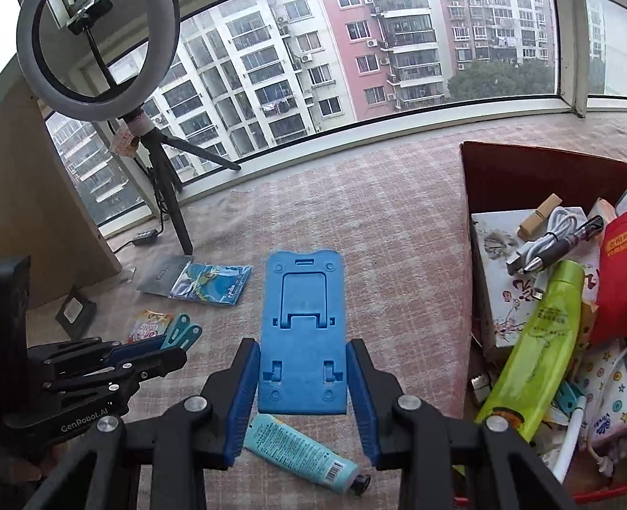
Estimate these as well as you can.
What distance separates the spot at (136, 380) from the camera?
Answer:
~159 mm.
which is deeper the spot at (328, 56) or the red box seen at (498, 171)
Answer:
The spot at (328, 56).
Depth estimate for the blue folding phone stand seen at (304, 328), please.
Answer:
~125 mm.
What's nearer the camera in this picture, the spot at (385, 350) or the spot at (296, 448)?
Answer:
The spot at (296, 448).
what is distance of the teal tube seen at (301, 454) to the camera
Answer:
~189 mm.
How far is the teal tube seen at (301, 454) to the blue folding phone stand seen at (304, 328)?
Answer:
~132 mm.
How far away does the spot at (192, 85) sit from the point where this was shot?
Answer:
~420 mm.
